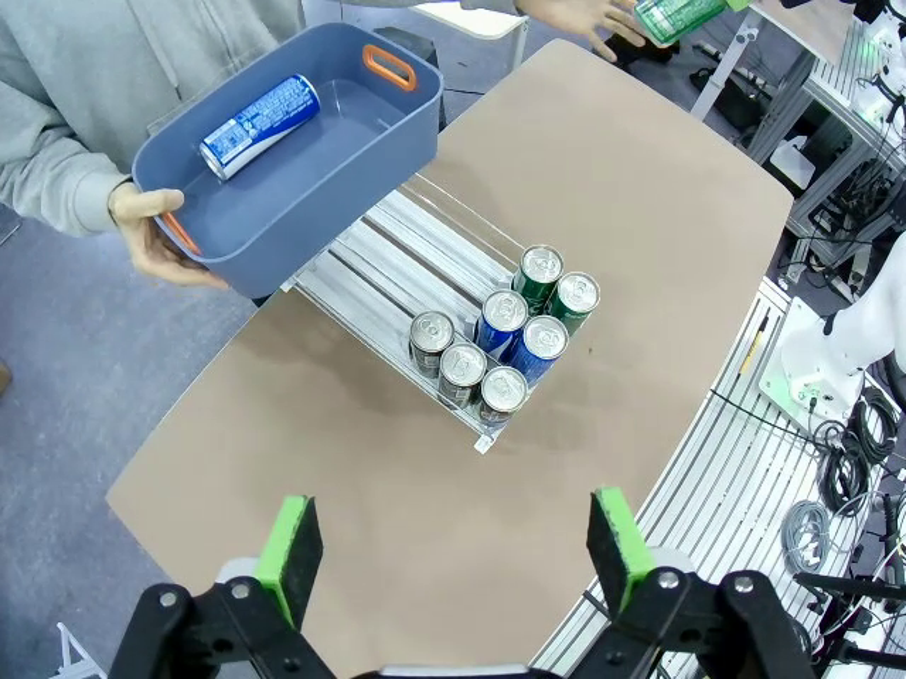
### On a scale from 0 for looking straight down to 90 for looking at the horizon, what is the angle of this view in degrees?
19

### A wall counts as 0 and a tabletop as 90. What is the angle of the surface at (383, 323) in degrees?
89

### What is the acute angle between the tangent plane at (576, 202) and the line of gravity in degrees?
90

